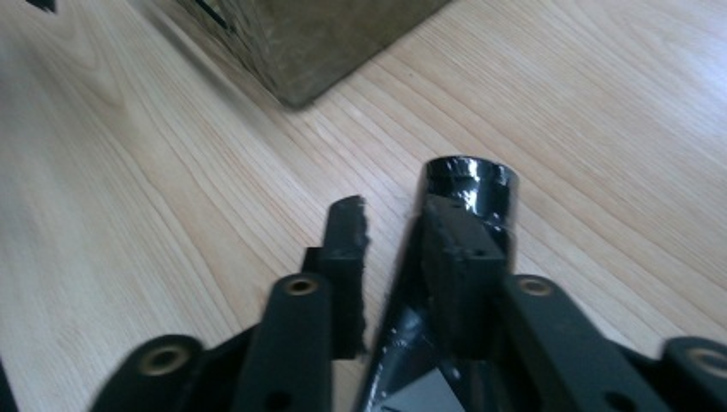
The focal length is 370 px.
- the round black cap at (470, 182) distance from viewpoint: 5 in
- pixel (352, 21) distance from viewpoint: 7 in
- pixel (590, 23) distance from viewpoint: 8 in
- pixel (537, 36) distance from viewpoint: 8 in
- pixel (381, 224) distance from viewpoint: 7 in
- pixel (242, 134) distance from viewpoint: 8 in
